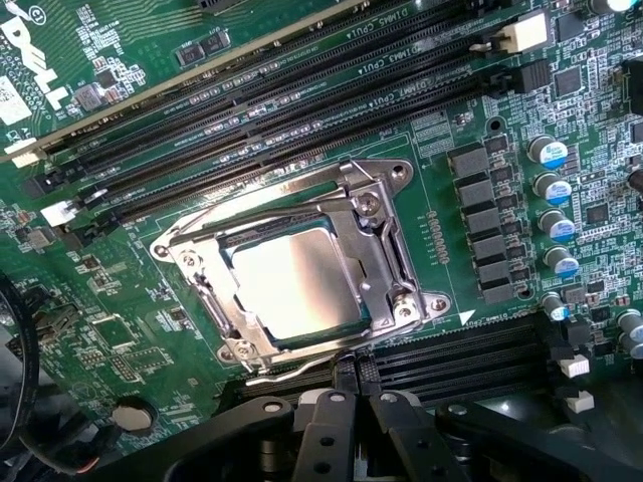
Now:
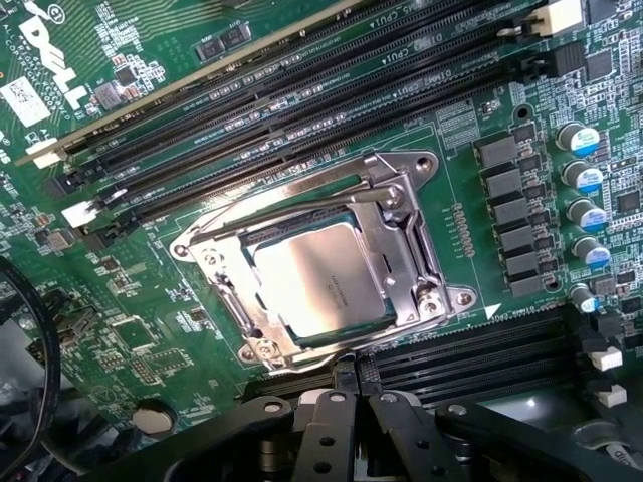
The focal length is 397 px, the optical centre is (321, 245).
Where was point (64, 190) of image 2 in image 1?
[43, 189]
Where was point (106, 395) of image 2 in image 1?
[87, 391]
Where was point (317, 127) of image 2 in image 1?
[295, 133]
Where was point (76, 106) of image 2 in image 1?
[57, 107]
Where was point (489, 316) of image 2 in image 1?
[464, 322]
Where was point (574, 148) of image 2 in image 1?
[543, 161]
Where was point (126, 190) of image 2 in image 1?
[106, 190]
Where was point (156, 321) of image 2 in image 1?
[136, 320]
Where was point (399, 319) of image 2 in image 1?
[374, 323]
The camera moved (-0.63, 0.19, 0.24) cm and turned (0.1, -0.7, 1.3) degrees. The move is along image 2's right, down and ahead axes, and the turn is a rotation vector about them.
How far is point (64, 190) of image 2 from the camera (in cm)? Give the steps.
In image 1: (43, 189)
Lens distortion: small
Without the rotation = (43, 189) rotated by (-0.1, 0.7, -1.3) degrees = (49, 196)
Disparity in x = 49 - 64 = -15 px
Pixels from centre = 49 - 321 = -272 px
Depth = (focal length × move right - pixels from centre × move ahead) / disparity = (397 × (-0.63) - (-272) × 0.24) / (-15) = (-250.11 - (-65.28)) / (-15) = -184.83 / (-15) = 12.3 cm
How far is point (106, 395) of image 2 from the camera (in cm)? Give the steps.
In image 1: (87, 391)
Lens distortion: small
Without the rotation = (87, 391) rotated by (-0.1, 0.7, -1.3) degrees = (97, 396)
Disparity in x = 97 - 106 = -9 px, too small to triangulate
Depth ≈ 19.7 cm
